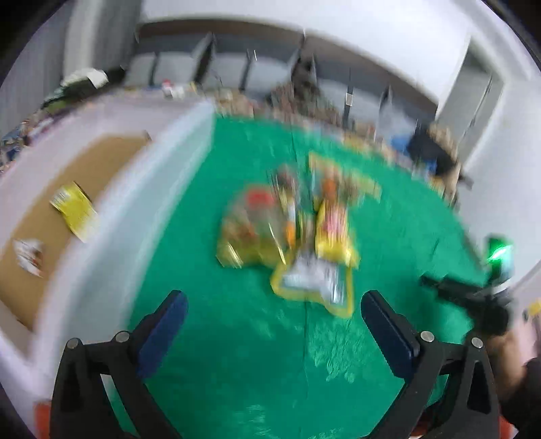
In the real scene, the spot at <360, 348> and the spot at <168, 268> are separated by 250 millimeters, point to point.
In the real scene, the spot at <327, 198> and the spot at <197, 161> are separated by 253 millimeters, point to point.
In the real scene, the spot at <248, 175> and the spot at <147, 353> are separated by 350 millimeters, point to point.
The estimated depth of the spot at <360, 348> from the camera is 211 millimeters.
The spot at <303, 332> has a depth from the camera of 213 millimeters.
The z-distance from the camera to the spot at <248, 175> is 376 millimeters.
